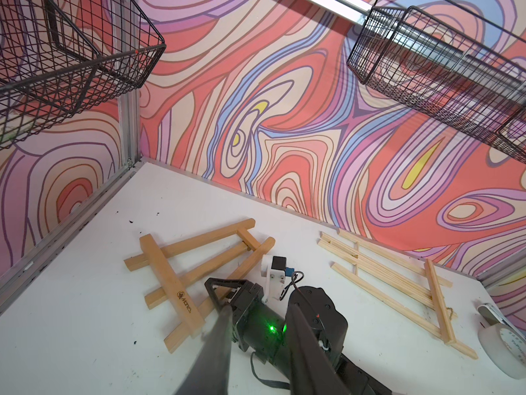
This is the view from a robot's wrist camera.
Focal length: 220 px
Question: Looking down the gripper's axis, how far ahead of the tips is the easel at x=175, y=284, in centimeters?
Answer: 19.8 centimetres

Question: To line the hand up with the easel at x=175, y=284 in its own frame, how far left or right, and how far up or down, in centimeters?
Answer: 13.9 centimetres to the left / 19.8 centimetres down

